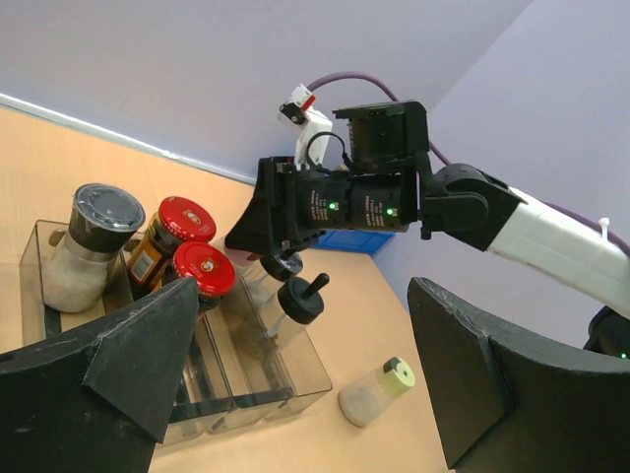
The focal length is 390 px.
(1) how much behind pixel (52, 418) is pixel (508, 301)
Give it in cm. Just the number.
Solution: 77
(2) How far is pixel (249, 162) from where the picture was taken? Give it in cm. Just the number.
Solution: 87
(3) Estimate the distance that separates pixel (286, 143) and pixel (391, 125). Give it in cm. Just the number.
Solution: 58
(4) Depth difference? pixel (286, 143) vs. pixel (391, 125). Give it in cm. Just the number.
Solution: 55
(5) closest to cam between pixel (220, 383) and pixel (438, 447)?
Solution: pixel (220, 383)
